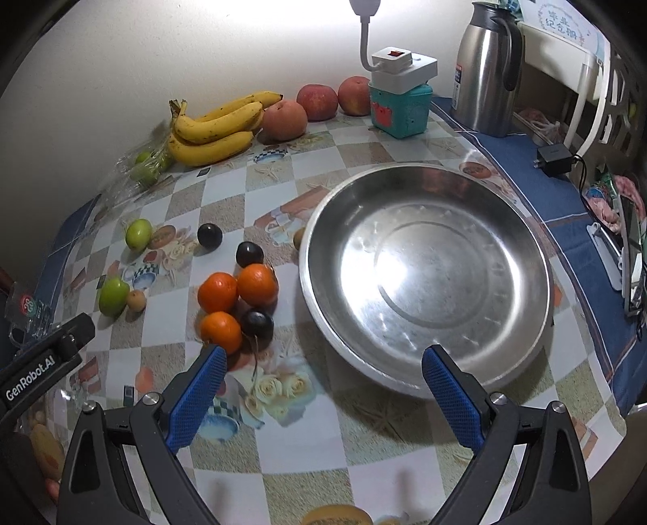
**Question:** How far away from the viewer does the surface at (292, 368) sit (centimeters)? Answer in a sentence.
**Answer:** From the viewpoint of this photo, the surface at (292, 368) is 18.7 centimeters away.

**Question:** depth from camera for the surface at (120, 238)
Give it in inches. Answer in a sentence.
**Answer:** The surface at (120, 238) lies at roughly 12.1 inches from the camera.

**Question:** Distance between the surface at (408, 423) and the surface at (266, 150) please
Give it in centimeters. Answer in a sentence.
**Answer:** The 3D distance between the surface at (408, 423) and the surface at (266, 150) comes to 39.7 centimeters.

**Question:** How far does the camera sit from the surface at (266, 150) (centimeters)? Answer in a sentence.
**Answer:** The range from the camera to the surface at (266, 150) is 34.8 centimeters.

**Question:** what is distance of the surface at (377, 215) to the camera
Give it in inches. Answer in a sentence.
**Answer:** The camera is separated from the surface at (377, 215) by 9.9 inches.

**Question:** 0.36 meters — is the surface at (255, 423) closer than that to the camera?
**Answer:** Yes

